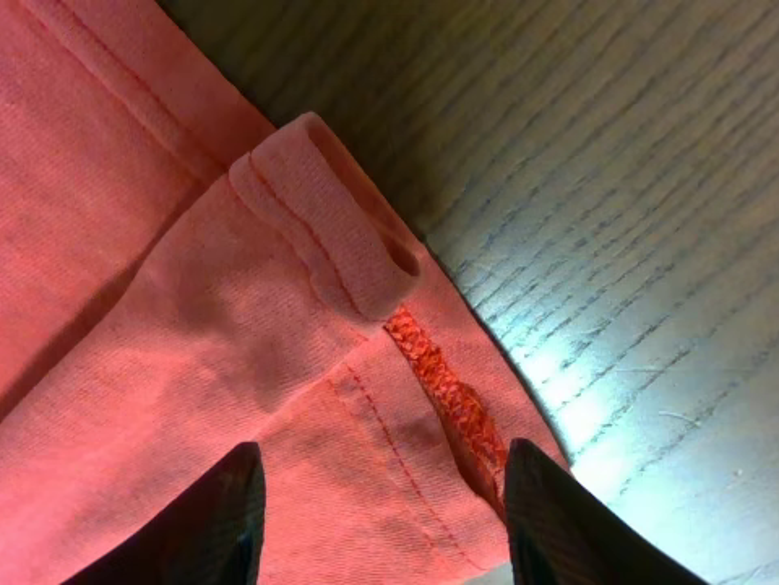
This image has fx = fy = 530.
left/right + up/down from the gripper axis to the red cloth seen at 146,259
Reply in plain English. The move is 4.9 centimeters to the left and 3.1 centimeters up.
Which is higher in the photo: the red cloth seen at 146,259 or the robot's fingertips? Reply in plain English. In the photo, the red cloth seen at 146,259 appears higher than the robot's fingertips.
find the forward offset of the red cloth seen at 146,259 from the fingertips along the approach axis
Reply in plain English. 3.1 centimeters along the approach axis.
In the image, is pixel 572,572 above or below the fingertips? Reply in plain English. Pixel 572,572 appears below the fingertips in the image.
